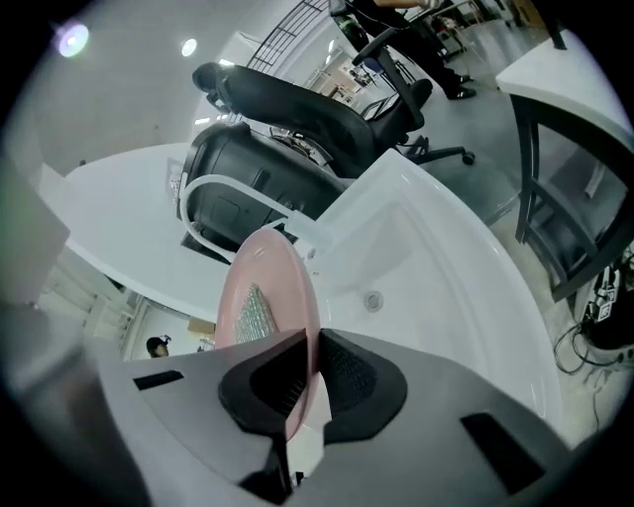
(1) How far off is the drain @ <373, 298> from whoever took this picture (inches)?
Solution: 15.1 inches
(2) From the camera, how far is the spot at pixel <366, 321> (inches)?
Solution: 14.9 inches
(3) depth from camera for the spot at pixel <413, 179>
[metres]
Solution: 0.209 metres
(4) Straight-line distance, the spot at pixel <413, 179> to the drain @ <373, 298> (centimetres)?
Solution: 29.9 centimetres
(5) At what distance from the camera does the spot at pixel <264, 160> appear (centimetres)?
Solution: 54.5 centimetres
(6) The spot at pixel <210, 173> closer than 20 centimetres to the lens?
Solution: No
